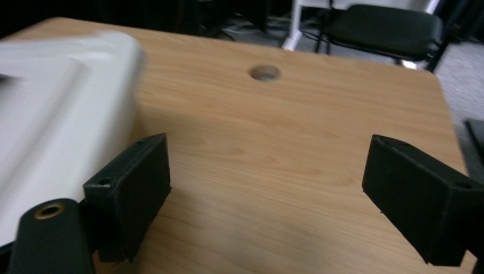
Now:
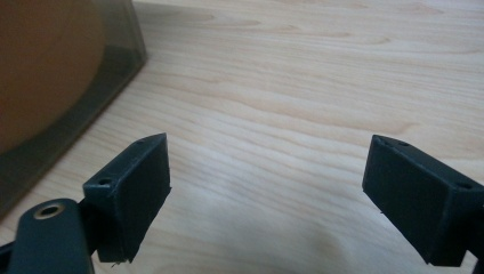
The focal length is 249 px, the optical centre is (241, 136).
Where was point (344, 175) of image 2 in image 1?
out of view
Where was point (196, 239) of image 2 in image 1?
out of view
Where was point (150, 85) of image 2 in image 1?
hidden
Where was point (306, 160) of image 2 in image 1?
out of view
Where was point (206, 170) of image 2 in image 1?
out of view
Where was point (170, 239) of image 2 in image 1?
out of view
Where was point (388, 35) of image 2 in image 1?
[352, 175]
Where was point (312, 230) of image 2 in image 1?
out of view
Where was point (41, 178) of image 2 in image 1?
out of view
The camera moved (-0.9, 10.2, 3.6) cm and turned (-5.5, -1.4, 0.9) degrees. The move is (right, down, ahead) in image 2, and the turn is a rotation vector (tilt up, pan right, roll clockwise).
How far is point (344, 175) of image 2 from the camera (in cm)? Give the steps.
Match in image 1: out of view, so can't triangulate
Depth ≈ 13.5 cm
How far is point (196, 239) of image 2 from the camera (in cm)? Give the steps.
Match in image 1: out of view, so can't triangulate
Depth ≈ 11.9 cm
